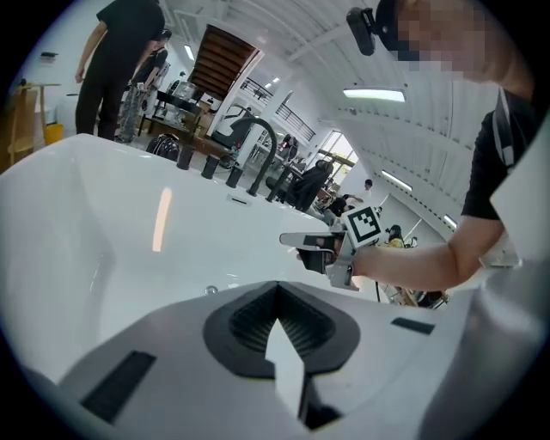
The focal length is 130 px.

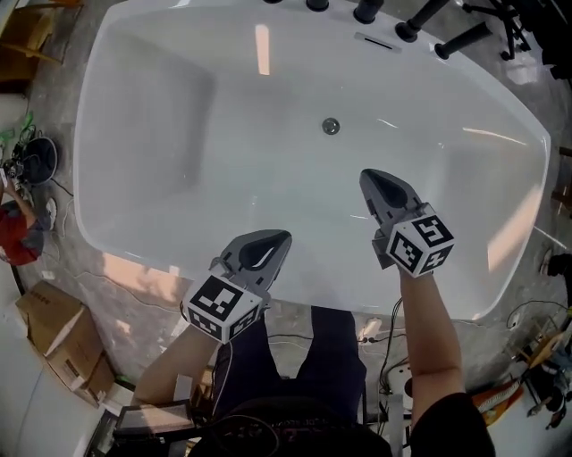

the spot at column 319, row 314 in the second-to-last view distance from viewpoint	2.4 in.
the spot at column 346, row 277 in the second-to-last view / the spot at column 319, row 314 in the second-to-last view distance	6.1 in.
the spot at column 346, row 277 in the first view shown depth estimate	7.2 in.
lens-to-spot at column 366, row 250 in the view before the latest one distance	7.8 in.
